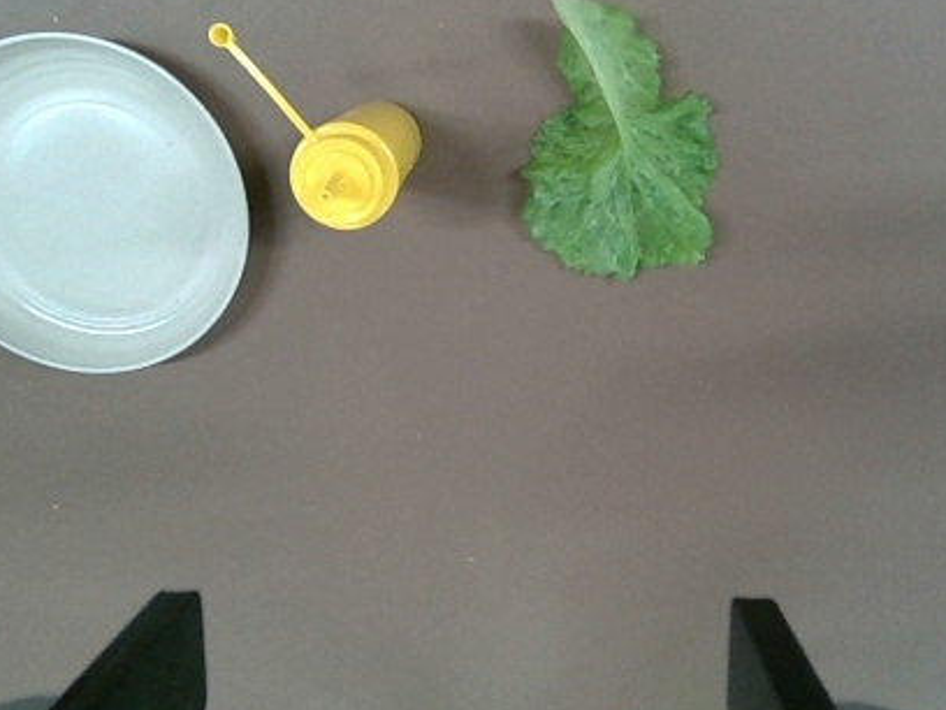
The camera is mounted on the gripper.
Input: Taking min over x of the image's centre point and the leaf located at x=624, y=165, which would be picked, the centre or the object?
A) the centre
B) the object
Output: A)
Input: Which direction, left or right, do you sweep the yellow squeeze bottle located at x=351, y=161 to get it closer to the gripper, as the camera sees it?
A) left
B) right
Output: B)
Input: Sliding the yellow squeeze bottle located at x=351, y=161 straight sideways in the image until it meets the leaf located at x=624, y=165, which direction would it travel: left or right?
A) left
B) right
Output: B)
